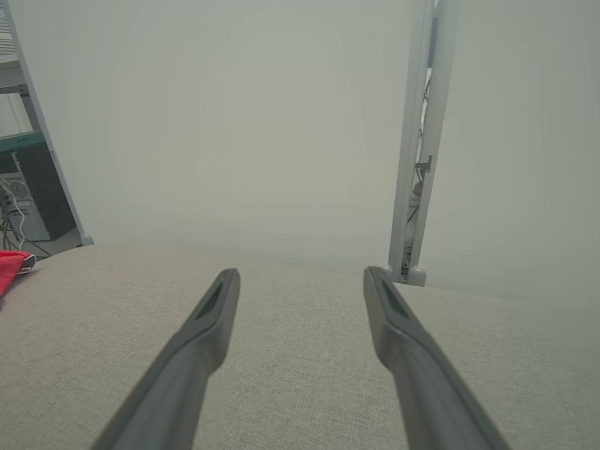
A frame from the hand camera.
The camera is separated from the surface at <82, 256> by 58.2 centimetres.
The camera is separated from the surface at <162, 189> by 86.2 centimetres.
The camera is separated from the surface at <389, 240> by 73.4 centimetres.
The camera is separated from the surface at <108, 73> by 77.3 centimetres.
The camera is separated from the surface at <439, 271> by 73.0 centimetres.
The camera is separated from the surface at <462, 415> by 5.6 centimetres.
